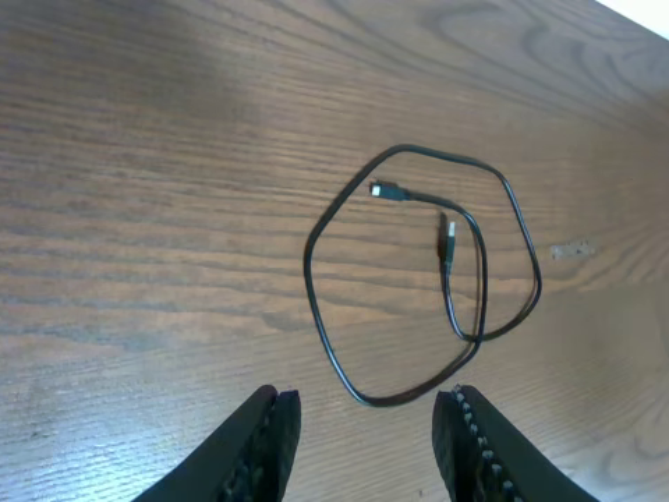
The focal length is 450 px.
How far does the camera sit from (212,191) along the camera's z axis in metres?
0.278

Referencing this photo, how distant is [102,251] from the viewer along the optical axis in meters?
0.247

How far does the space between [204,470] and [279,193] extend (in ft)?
0.816

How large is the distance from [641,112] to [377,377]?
0.529 meters

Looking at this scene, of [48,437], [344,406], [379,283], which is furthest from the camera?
[379,283]

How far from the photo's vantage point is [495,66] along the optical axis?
0.422 metres

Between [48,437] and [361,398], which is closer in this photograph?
[48,437]

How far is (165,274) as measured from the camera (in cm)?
26.1

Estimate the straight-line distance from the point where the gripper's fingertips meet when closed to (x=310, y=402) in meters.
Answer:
0.216

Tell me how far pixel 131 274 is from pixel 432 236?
222mm

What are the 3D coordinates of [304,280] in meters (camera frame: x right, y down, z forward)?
(-0.019, 0.020, 0.305)

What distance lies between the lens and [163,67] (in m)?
0.269

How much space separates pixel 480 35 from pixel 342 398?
346 millimetres

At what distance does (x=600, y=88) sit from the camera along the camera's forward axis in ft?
1.707

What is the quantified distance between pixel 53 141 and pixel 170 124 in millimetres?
59

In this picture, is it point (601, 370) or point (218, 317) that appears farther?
point (601, 370)

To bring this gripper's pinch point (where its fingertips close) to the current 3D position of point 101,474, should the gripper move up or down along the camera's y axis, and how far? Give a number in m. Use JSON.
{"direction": "down", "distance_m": 0.081}

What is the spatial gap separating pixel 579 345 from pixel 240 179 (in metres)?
0.388

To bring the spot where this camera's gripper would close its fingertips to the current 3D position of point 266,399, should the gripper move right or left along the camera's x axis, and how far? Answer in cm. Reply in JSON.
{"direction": "left", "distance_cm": 1.9}

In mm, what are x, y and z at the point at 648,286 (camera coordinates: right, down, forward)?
(402, 46, 547)

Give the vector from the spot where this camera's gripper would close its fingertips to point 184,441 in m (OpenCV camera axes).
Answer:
(-0.090, 0.073, 0.165)

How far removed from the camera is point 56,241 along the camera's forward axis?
0.237 metres

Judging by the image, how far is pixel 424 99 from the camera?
1.220ft

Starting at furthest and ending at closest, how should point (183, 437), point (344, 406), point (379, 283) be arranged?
1. point (379, 283)
2. point (344, 406)
3. point (183, 437)

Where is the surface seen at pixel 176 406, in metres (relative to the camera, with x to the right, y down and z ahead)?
(-0.088, 0.087, 0.259)

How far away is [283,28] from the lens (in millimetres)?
311
